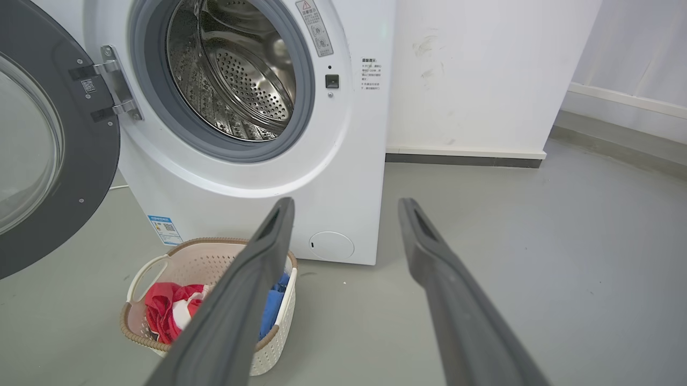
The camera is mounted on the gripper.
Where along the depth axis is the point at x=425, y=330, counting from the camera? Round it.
58 cm

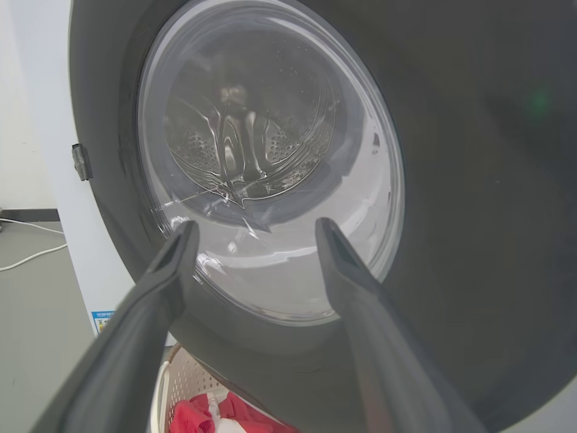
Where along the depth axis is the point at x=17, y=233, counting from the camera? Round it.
91 cm

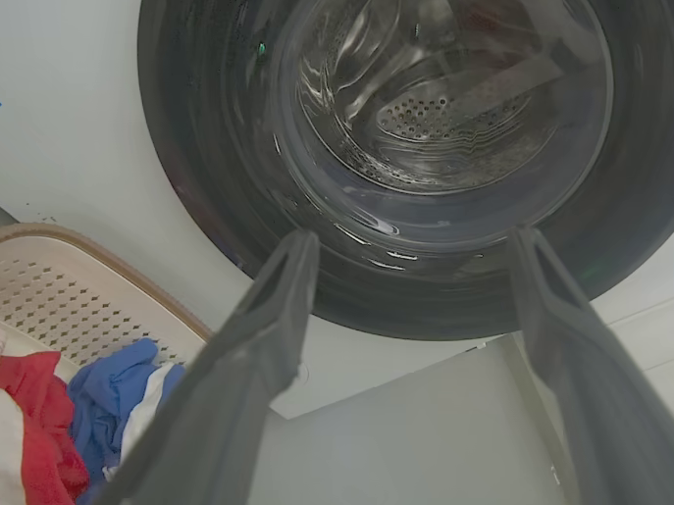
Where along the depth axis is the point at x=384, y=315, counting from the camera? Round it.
53 cm

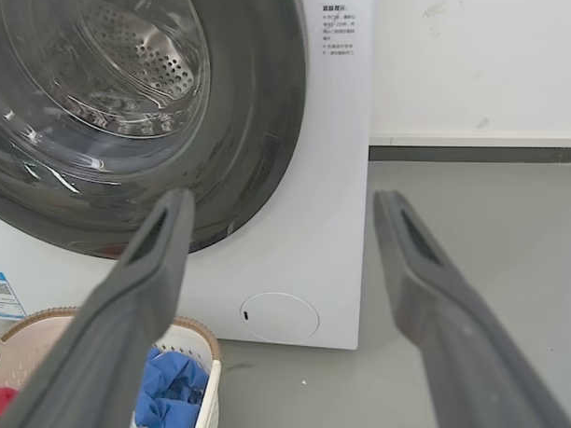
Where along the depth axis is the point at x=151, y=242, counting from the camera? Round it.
10 cm

